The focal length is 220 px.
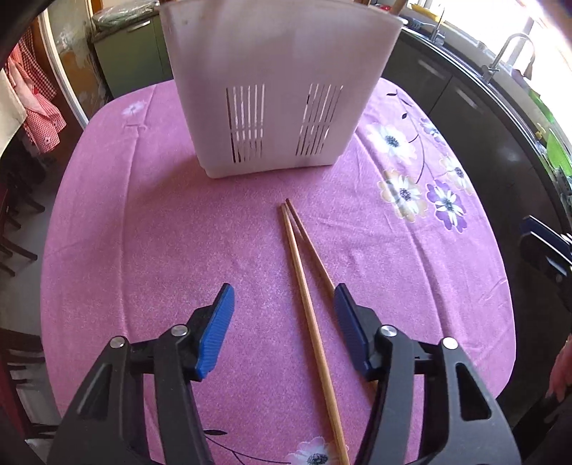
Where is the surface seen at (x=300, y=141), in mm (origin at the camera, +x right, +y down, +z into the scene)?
(14, -76, 169)

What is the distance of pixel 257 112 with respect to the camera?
0.433 feet

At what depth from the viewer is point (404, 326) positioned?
0.157 metres

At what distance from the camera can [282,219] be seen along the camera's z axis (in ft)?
0.606

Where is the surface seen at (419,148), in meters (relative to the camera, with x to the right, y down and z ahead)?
(0.192, -0.121, 0.250)

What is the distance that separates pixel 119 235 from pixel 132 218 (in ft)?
0.067

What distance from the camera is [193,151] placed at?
20.6 centimetres

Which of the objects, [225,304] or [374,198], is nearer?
[225,304]

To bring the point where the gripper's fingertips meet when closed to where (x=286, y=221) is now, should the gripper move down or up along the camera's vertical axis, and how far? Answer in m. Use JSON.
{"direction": "up", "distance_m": 0.046}

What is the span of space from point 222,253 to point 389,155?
0.714ft

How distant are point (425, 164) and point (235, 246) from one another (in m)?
0.257

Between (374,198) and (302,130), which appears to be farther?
(374,198)

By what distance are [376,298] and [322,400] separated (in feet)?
0.306

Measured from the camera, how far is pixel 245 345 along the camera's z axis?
14.3cm

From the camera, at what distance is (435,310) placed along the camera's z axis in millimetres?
163

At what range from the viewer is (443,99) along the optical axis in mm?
520

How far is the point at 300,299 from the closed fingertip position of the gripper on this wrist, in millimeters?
35

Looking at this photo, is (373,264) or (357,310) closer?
(357,310)

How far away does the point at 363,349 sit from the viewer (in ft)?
0.223

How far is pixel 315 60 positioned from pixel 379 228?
15.0cm

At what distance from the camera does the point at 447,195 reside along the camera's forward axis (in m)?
0.222

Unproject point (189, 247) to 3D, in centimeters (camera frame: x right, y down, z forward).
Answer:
(-7.6, 1.0, 16.7)

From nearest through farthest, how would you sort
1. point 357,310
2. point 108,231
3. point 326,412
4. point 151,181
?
point 357,310 < point 326,412 < point 108,231 < point 151,181

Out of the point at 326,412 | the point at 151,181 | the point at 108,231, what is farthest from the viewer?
the point at 151,181

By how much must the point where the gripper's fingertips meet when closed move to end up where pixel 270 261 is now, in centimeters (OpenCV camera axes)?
(-1.0, -1.4, 3.9)

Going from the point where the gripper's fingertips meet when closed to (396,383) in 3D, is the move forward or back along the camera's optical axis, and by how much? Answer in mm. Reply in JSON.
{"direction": "back", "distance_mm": 83}

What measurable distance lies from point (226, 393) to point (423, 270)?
0.658ft
